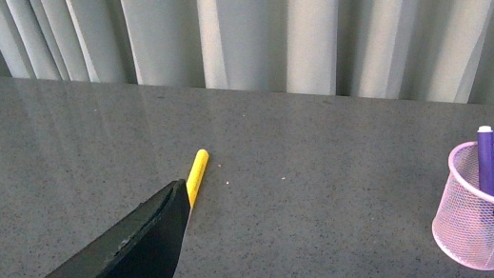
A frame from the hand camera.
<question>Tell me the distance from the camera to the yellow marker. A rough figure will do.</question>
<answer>45 centimeters.</answer>
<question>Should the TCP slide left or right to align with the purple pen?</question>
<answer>Right.</answer>
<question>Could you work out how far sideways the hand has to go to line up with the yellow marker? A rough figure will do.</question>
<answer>Left 14 centimeters.</answer>
